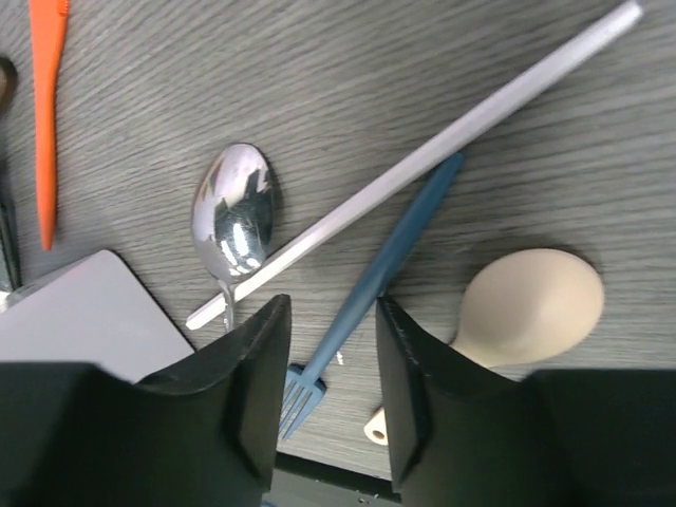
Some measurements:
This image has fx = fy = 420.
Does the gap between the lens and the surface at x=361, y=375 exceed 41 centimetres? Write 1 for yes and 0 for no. 0
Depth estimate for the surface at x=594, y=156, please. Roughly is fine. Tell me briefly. That's 9 centimetres.
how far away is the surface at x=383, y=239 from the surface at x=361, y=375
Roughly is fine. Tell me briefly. Close to 8 centimetres.
